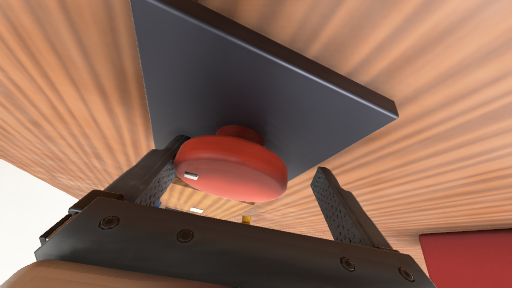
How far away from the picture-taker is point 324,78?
0.09m

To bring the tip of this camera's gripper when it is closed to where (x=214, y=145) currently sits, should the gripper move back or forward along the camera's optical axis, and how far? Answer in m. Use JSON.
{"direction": "back", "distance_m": 0.059}

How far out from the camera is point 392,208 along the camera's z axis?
0.24 meters

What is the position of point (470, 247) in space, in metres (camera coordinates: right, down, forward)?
(0.283, 0.136, 0.248)

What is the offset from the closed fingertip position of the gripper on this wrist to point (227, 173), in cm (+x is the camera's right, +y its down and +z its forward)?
(-1.4, 0.1, -4.9)

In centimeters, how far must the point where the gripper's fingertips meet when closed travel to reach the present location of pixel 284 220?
28.5

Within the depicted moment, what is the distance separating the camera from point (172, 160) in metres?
0.11

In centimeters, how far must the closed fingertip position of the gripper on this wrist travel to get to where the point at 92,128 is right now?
16.6

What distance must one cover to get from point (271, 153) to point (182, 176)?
6.0 centimetres

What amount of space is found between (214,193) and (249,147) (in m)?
0.06

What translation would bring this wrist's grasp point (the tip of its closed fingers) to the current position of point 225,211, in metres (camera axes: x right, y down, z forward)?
(-0.055, 0.112, 0.200)

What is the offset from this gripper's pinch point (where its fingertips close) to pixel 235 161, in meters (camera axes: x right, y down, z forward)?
(-0.008, -0.006, -0.061)

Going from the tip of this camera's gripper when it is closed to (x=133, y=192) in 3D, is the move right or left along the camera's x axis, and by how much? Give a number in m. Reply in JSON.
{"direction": "left", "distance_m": 0.051}

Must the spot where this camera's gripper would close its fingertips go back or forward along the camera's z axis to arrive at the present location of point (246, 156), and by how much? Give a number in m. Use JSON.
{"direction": "back", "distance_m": 0.061}

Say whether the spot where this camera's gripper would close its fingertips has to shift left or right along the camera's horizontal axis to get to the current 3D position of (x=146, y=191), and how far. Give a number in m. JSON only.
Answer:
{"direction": "left", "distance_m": 0.048}

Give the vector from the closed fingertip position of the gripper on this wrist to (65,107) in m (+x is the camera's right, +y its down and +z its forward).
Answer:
(-0.162, -0.046, 0.010)

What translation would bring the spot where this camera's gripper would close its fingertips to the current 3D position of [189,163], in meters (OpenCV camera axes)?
(-0.034, -0.004, -0.052)

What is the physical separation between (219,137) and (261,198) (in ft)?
0.20

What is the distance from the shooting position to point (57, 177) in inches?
15.53

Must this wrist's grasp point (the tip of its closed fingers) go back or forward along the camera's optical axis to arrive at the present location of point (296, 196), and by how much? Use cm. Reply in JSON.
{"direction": "forward", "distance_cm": 10.4}
